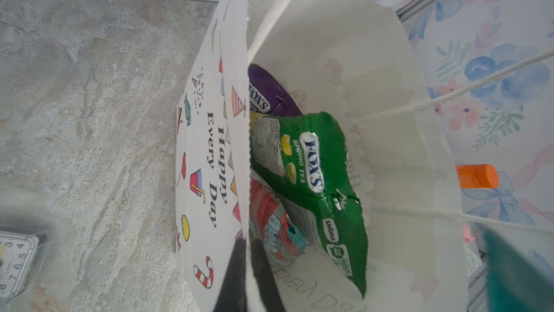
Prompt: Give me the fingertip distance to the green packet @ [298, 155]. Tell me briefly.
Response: 2.9 inches.

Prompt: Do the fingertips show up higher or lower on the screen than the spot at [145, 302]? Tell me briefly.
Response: In the image, the fingertips appear higher than the spot at [145, 302].

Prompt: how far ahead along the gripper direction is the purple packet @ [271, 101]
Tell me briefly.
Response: About 6.8 inches, forward only.

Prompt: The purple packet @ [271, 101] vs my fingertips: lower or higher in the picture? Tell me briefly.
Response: In the picture, the purple packet @ [271, 101] appears higher than the fingertips.

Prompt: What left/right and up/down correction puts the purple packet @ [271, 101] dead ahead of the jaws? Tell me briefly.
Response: Move 1.0 inches to the right and 0.1 inches up to align with the purple packet @ [271, 101].

